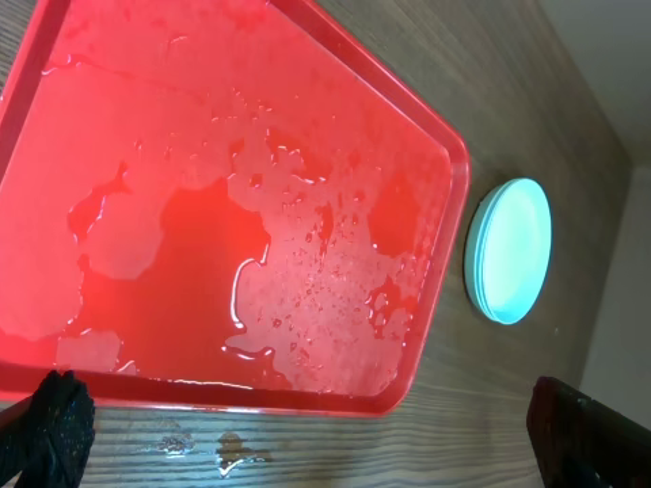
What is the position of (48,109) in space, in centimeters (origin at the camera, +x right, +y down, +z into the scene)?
(-14.8, -7.2, 22.8)

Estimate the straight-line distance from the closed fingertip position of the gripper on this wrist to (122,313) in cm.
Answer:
21.2

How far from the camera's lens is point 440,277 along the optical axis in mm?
471

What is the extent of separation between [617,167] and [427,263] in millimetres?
608

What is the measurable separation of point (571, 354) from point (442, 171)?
564mm

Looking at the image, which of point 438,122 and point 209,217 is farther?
point 438,122

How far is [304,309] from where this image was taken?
1.207 ft

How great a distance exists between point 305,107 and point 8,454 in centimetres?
30.8

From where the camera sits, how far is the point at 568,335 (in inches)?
31.54

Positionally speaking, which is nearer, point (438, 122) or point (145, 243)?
point (145, 243)

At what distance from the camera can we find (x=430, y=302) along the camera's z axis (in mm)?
470

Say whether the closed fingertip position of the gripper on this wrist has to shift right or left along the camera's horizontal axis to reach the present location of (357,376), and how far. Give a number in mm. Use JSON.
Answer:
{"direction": "right", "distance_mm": 35}

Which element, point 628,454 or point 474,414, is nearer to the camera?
point 628,454

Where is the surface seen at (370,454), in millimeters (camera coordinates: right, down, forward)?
(47, 221, 461)

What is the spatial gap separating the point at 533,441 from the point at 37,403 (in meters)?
0.099

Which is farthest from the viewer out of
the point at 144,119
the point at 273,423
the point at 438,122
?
the point at 438,122

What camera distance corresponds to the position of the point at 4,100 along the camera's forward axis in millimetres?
208

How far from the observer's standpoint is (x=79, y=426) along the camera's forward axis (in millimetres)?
89

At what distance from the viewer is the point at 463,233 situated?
1.699ft

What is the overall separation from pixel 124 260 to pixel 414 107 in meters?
0.288

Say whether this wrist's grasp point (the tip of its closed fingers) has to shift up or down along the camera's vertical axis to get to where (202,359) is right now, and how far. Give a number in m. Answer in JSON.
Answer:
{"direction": "down", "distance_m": 0.049}

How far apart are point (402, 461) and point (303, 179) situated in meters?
0.352

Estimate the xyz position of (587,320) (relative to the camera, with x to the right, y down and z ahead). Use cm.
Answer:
(50.3, 14.7, 85.8)

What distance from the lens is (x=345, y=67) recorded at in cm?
36.1

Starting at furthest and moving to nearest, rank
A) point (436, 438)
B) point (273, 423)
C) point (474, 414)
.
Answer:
point (474, 414), point (436, 438), point (273, 423)

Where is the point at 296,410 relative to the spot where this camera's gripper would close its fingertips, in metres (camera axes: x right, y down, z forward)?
(-0.020, 0.104, 0.269)

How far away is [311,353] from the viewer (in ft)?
1.250
